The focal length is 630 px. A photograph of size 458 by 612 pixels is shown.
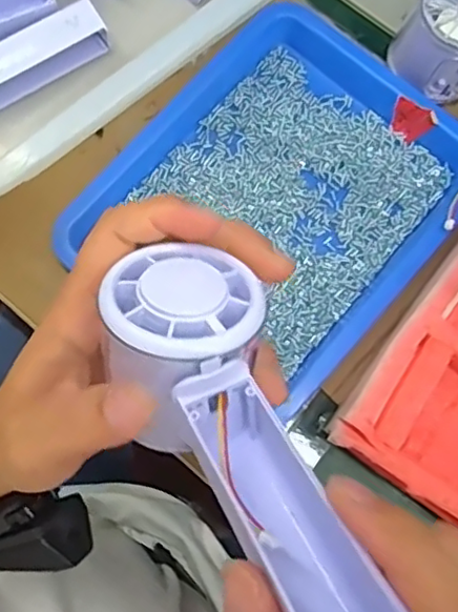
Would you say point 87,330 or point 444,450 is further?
point 444,450

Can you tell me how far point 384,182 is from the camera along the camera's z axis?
1.269 ft

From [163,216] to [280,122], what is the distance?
19.9 cm

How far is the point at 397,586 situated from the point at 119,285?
12.5 centimetres

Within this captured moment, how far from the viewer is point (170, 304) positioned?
0.211 meters

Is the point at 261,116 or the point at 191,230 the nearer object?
the point at 191,230

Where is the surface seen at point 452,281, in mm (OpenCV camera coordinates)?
(118, -14, 345)

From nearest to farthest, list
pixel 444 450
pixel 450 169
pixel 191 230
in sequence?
pixel 191 230, pixel 444 450, pixel 450 169

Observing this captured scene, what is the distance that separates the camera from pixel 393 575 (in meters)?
0.160

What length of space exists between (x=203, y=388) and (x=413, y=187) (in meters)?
0.239

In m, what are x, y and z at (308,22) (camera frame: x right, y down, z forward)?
(0.050, -0.179, 0.393)

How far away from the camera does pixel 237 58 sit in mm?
385

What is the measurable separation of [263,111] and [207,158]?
1.87 inches

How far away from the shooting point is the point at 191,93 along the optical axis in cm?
37.5

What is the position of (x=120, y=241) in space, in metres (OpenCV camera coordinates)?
(-0.040, -0.024, 0.229)

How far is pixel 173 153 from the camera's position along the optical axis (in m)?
0.389

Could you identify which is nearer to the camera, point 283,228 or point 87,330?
point 87,330

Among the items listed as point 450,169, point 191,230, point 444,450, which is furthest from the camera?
point 450,169

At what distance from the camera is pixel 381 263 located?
1.244ft

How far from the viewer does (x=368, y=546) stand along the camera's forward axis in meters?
0.165

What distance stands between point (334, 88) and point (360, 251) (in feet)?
0.359

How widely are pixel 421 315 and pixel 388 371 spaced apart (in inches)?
1.40

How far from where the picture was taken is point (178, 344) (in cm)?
20.2
